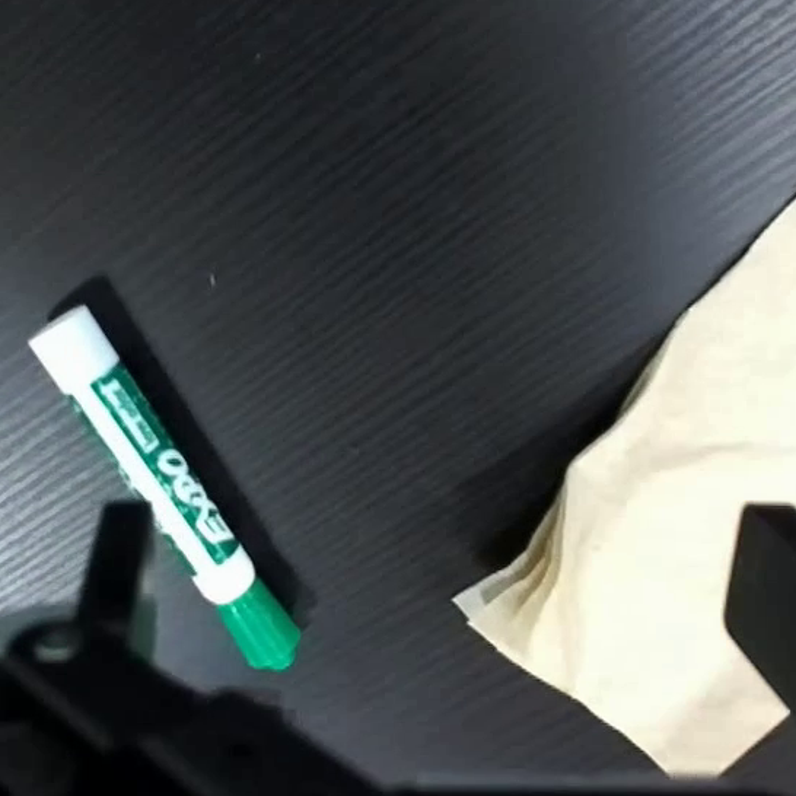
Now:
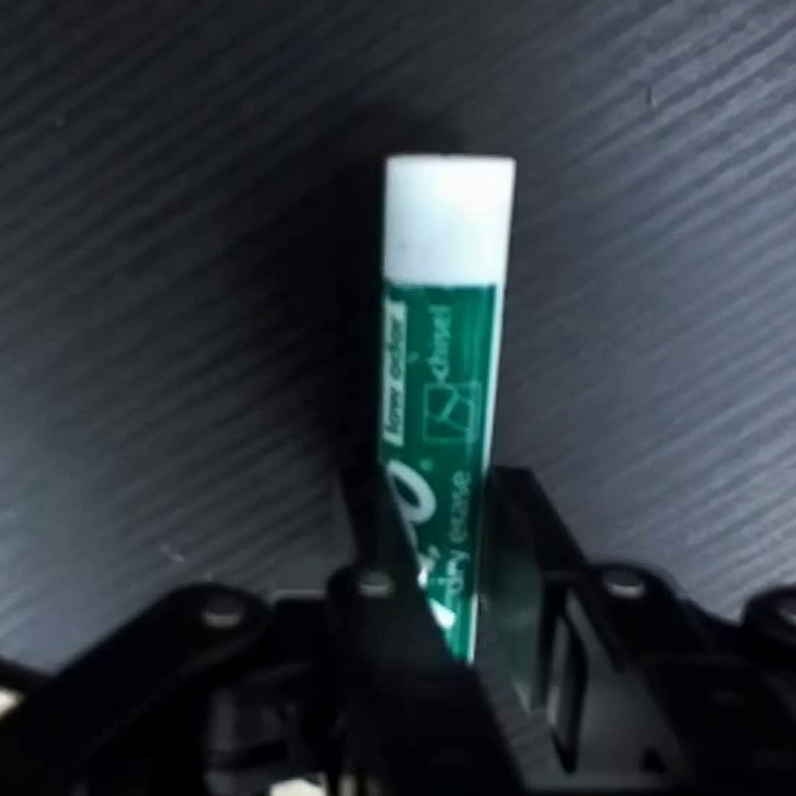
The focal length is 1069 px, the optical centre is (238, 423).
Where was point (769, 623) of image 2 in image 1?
on the gripper
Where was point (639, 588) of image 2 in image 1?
on the gripper
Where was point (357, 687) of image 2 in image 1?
on the gripper
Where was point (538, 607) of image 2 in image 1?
on the gripper
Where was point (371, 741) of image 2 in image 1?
on the gripper
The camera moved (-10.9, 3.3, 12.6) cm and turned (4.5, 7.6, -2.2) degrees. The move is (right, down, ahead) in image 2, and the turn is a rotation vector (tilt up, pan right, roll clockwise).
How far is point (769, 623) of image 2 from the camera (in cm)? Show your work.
In image 1: it moves with the camera, so can't triangulate
Depth by eye ≈ 11.8 cm
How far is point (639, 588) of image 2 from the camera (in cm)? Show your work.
In image 1: it moves with the camera, so can't triangulate
Depth by eye ≈ 12.7 cm
